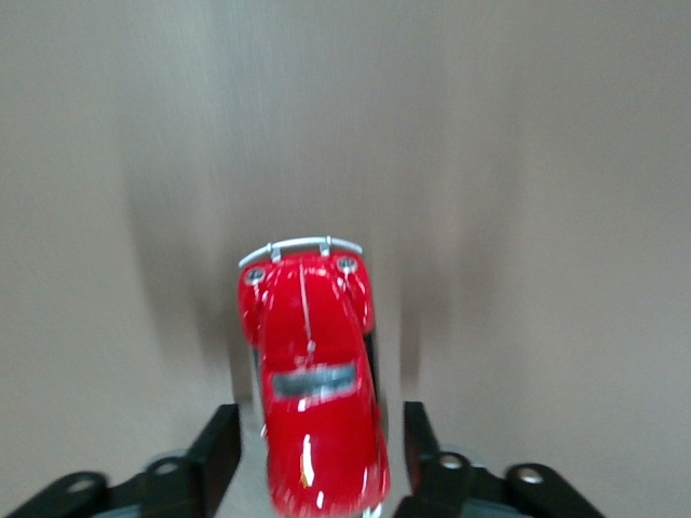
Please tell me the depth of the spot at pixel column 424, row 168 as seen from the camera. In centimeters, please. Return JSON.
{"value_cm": 16.2}
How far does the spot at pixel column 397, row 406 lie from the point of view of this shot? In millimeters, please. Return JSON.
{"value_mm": 175}
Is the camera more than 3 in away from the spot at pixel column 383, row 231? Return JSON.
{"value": true}
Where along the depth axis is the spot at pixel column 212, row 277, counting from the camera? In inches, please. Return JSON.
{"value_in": 6.3}
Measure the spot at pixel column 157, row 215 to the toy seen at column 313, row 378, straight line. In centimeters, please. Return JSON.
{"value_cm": 8.5}
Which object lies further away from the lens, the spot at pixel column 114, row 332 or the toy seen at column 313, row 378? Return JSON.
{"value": "spot at pixel column 114, row 332"}
